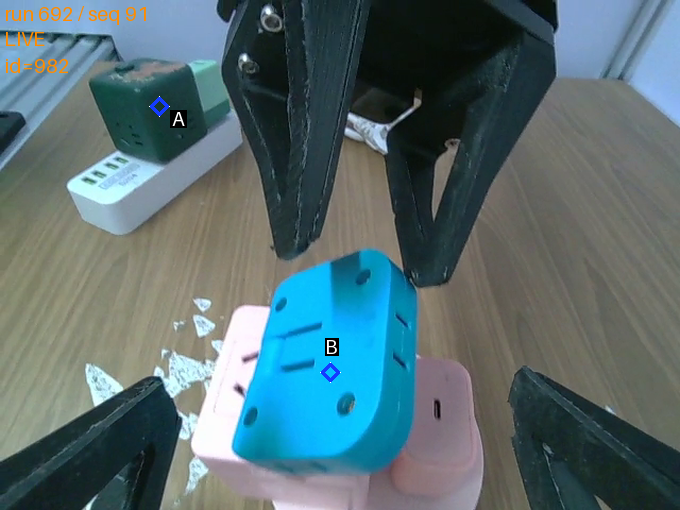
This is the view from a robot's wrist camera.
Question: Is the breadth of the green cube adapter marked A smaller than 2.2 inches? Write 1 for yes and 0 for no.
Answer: 0

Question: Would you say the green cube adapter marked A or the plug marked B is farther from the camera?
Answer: the green cube adapter

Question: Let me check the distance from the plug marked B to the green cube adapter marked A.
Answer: 10.3 inches

